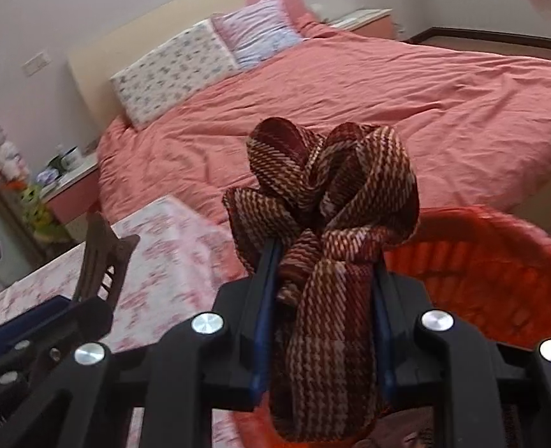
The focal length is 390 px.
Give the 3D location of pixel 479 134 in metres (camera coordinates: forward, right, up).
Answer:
(0.793, 0.466, 0.193)

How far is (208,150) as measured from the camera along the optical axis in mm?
1415

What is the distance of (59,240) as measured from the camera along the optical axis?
223.5 cm

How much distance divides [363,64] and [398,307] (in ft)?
5.191

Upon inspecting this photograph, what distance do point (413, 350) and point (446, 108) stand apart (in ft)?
3.447

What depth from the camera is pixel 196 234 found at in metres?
0.587

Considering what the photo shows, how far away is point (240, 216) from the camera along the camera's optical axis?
0.123 meters

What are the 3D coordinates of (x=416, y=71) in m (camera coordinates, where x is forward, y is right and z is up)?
(1.233, 0.492, 0.527)

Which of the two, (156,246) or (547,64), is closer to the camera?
(156,246)

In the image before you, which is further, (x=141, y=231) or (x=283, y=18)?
(x=283, y=18)

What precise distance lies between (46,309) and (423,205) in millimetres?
664

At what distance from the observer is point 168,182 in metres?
1.312

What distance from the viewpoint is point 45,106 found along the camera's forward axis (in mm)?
2069

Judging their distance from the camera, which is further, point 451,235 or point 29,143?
point 29,143

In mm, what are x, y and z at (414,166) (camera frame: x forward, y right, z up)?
(807, 301, 119)

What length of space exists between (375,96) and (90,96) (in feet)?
5.570

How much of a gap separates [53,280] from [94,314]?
1.494 ft

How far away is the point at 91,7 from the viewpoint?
1.915 meters

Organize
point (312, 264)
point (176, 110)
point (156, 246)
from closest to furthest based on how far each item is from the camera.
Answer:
point (312, 264), point (156, 246), point (176, 110)

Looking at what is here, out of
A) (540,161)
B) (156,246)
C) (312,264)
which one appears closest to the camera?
(312,264)

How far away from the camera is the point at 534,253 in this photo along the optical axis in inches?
10.53

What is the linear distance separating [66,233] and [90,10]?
4.474ft

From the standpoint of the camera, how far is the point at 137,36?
202.5 centimetres
